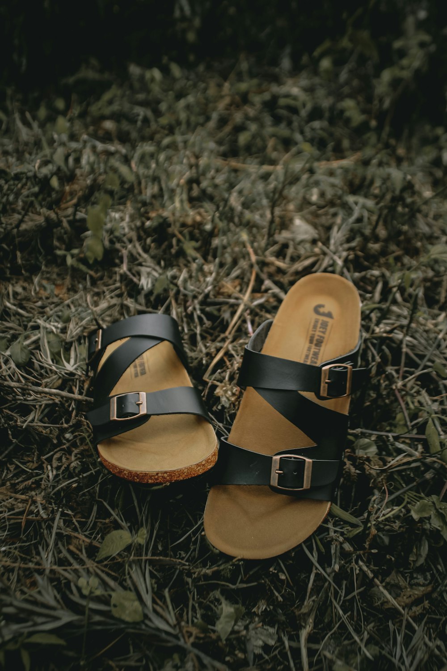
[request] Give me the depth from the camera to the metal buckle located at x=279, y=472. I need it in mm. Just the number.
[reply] 370
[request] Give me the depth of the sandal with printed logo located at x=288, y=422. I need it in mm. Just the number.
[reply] 412
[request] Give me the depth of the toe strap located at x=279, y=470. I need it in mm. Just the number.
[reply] 371
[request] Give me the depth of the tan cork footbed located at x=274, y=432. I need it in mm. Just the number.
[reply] 408
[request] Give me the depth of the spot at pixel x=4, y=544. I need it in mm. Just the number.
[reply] 359
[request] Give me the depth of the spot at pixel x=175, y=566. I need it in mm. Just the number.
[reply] 353
